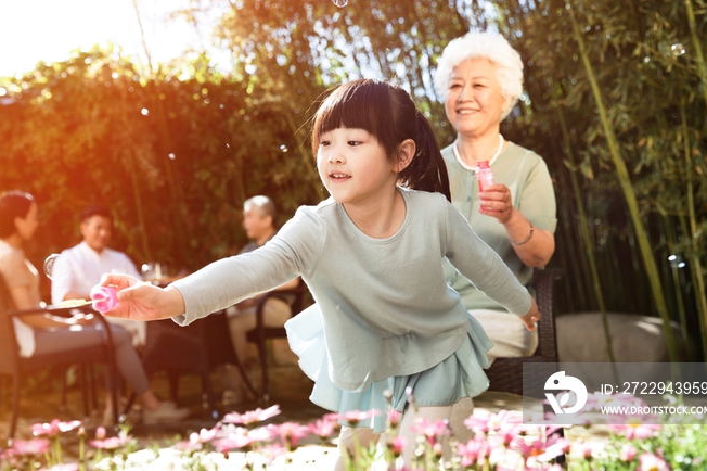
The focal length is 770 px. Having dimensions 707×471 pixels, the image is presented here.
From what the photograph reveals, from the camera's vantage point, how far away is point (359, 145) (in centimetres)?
149

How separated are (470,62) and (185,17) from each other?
3050 millimetres

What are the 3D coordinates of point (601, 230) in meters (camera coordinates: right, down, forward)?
(1.39, -0.03, 4.33)

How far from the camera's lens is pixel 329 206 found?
1.55 m

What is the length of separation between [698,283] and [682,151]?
2.09ft

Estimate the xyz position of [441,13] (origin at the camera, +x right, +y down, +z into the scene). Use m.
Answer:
(0.48, -1.20, 4.18)

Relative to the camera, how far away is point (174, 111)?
18.3 ft

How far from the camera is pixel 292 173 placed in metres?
5.21

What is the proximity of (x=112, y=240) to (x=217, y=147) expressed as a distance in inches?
40.7

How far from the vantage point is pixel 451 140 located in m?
3.84

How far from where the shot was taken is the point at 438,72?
7.61 feet

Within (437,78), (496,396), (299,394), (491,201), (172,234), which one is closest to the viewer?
(491,201)

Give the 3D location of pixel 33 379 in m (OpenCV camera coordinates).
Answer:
(-2.27, 1.02, 5.46)

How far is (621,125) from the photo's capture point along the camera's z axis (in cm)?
356

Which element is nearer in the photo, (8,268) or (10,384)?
(8,268)

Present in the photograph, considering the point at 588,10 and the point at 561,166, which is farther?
the point at 561,166

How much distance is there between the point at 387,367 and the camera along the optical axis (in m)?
1.62

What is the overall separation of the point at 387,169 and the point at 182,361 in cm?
284

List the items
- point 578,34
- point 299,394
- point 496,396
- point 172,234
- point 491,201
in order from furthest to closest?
point 172,234, point 299,394, point 496,396, point 578,34, point 491,201

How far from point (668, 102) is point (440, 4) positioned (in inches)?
52.2

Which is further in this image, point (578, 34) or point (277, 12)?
point (277, 12)

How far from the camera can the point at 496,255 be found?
5.30 feet

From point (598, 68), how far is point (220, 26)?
206 centimetres
